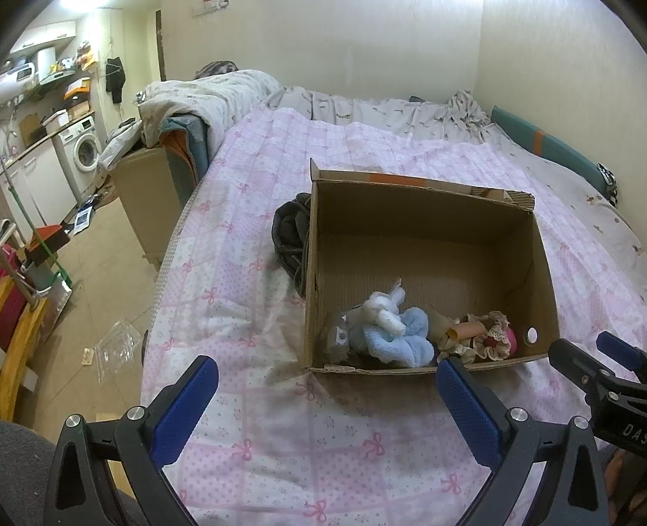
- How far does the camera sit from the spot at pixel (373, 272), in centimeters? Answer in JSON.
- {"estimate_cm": 32.9}
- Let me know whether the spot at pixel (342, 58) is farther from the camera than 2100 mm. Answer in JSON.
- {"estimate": false}
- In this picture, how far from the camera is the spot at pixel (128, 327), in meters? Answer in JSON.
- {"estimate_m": 0.833}
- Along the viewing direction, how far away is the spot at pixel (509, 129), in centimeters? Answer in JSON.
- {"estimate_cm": 108.3}
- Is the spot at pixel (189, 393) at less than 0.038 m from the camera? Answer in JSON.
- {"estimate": false}
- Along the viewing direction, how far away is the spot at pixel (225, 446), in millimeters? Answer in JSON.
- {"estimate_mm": 196}
